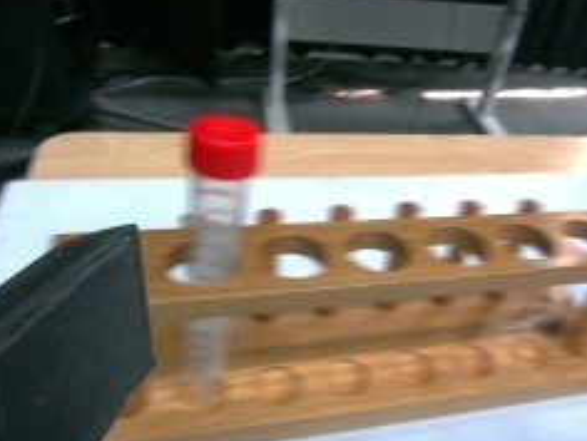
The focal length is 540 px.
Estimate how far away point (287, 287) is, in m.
0.17
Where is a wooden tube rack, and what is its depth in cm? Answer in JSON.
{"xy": [443, 332], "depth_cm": 26.2}
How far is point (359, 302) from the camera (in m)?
0.18
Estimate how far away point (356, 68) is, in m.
2.14
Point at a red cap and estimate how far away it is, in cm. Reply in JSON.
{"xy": [225, 133], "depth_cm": 14.8}
